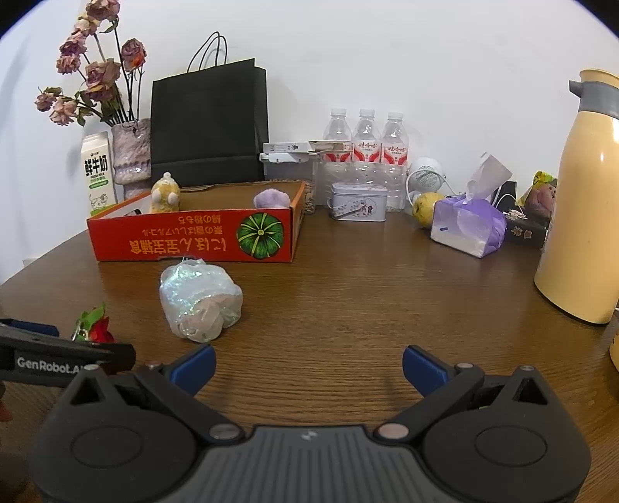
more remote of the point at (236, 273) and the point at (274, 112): point at (274, 112)
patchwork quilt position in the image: no patchwork quilt visible
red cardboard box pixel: (194, 240)
